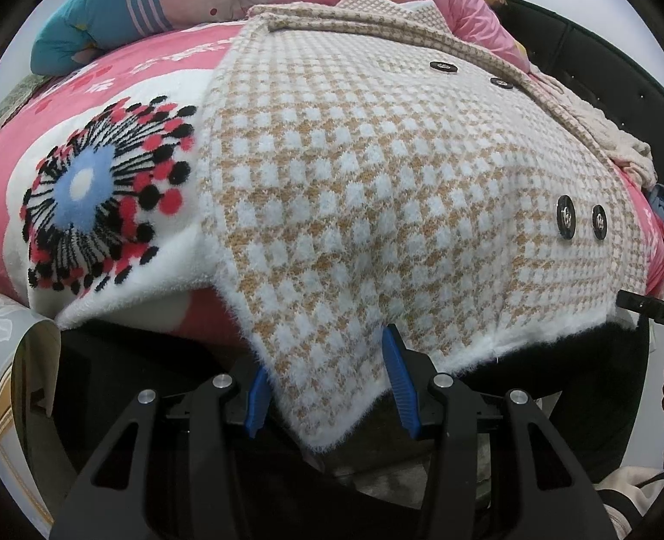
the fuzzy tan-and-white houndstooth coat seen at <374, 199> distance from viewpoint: 9.7 cm
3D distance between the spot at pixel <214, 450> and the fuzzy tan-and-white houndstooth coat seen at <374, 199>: 9.6 cm
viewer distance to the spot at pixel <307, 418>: 9.4 cm
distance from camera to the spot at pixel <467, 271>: 11.4 cm
